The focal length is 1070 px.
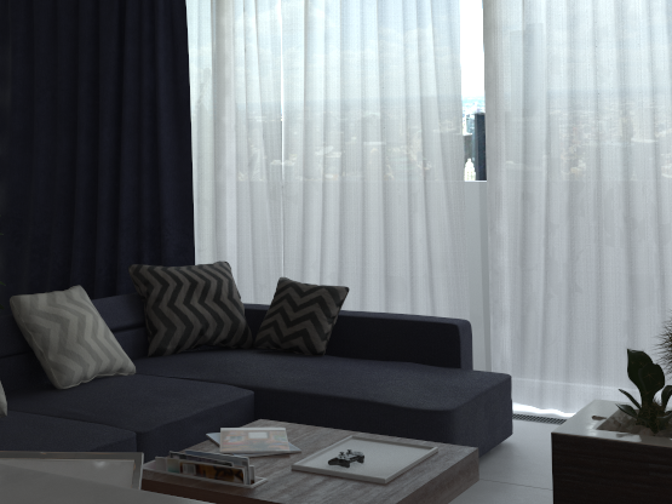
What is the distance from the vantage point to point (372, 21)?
5.97 m

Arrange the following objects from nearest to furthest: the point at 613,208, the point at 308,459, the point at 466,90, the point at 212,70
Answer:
the point at 308,459, the point at 613,208, the point at 466,90, the point at 212,70

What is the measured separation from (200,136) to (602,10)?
2486mm

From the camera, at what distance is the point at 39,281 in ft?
23.2

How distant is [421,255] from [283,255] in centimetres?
84

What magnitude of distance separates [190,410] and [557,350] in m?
2.15

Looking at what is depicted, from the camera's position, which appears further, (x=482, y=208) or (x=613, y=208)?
(x=482, y=208)

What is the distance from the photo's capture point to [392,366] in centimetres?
507

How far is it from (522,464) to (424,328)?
0.83 metres

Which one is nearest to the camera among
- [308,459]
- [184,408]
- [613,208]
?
[308,459]

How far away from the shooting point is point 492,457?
4783mm

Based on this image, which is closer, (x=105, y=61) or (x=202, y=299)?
(x=202, y=299)

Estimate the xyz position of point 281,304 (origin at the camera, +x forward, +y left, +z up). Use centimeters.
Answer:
(545, 28, -26)

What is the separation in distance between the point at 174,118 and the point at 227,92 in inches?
14.8

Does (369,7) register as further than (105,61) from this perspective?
No

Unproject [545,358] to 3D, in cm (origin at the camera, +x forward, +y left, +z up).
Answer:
(559, -104, -51)

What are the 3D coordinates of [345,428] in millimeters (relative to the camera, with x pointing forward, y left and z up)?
(4507, -32, -703)

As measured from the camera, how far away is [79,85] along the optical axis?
676 centimetres

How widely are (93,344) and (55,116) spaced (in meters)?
2.75

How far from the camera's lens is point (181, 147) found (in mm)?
6505

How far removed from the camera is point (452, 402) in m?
4.45

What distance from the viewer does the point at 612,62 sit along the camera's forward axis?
5.37m

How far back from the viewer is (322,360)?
5147 millimetres
